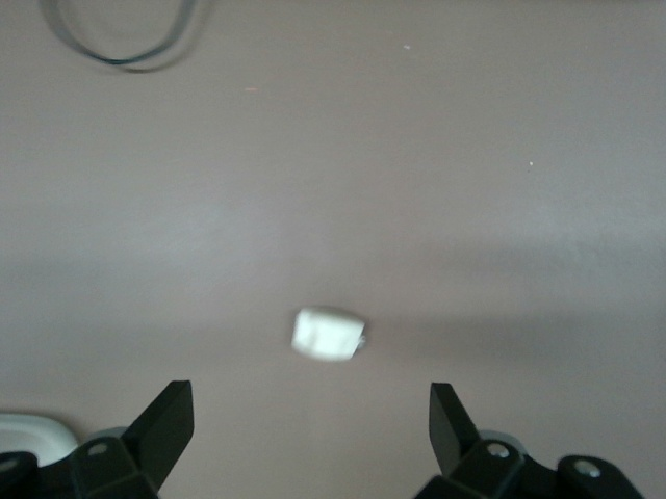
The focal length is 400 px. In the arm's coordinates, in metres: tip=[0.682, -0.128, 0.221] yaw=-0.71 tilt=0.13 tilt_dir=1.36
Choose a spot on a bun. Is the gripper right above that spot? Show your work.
Bun: at (328, 334)
Where the gripper would land: (340, 326)
Error right in the picture ≈ -0.011 m
Error up in the picture ≈ -0.007 m
Picture right, in the arm's axes = (cos(yaw), sin(yaw)) = (cos(-0.71), sin(-0.71)) = (0.758, -0.652)
Picture up, in the arm's axes = (-sin(yaw), cos(yaw)) = (0.652, 0.758)
Move = error right × picture right + error up × picture up = -0.011 × (0.758, -0.652) + (-0.007) × (0.652, 0.758) = (-0.013, 0.002) m
Target = tip + move = (0.682, -0.128) + (-0.013, 0.002) = (0.669, -0.126) m
Length of the move = √((-0.013)² + 0.002²) = 0.013 m
Lined up (within 0.02 m)? 0.013 < 0.02, so yes
